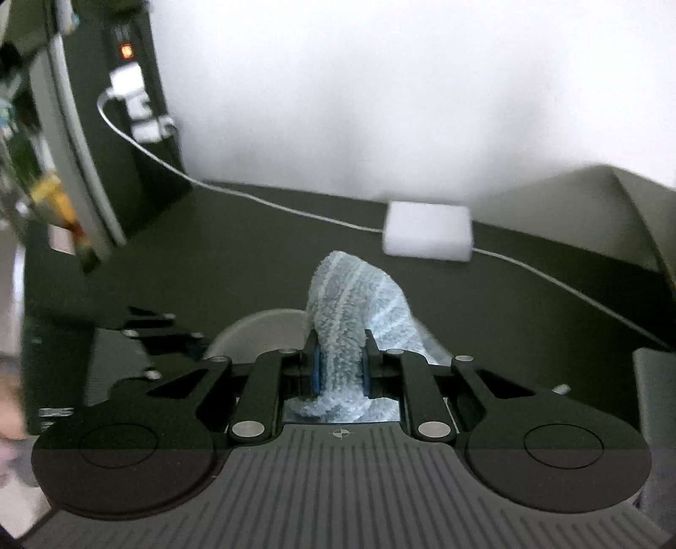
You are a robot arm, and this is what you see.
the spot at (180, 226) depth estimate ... 54.1 cm
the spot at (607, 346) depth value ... 22.8 cm
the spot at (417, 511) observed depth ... 3.9 cm
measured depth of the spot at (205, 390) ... 7.4 cm
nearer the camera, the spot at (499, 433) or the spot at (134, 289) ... the spot at (499, 433)
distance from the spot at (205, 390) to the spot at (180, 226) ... 55.8 cm
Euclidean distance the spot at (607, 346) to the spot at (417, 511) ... 32.1 cm
